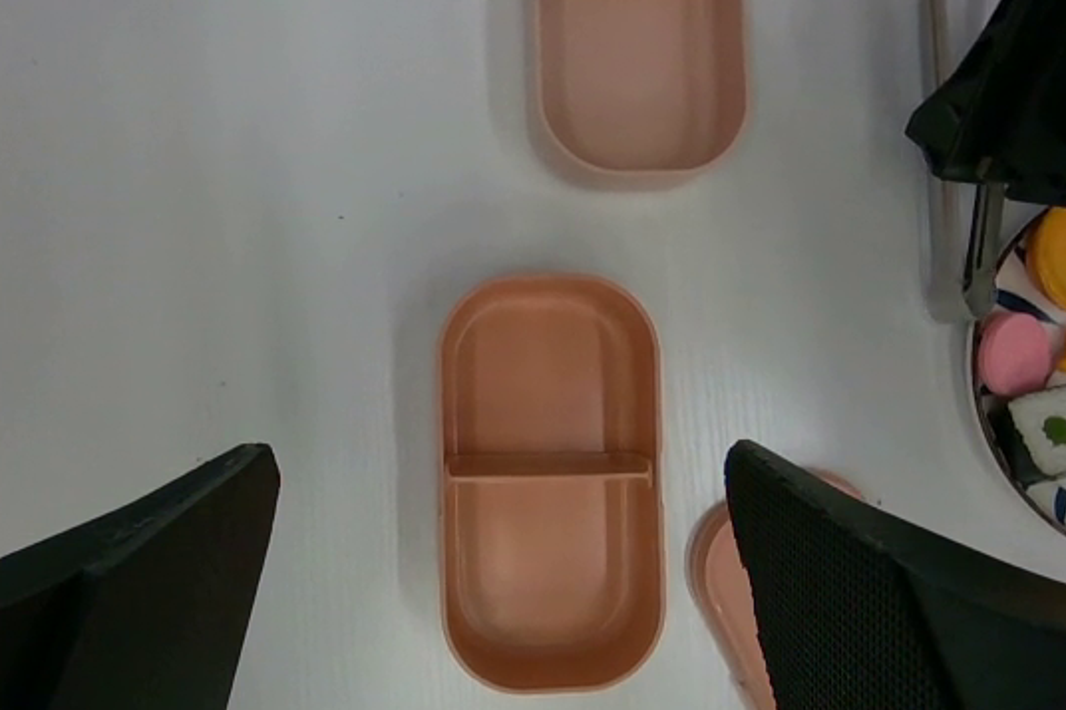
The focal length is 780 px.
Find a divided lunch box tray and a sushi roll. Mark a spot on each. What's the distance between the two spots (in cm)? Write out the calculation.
Divided lunch box tray: at (551, 557), depth ~ 38.7 cm
Sushi roll: at (1051, 434), depth ~ 37.3 cm
Gap across the image ~ 25.0 cm
Depth gap = 38.7 - 37.3 = 1.4 cm
Straight-line distance = sqrt(gap across the image**2 + depth gap**2) = sqrt(25.0**2 + 1.4**2) = 25.0 cm
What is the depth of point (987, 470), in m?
0.409
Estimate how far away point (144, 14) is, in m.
0.387
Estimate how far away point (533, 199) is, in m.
0.397
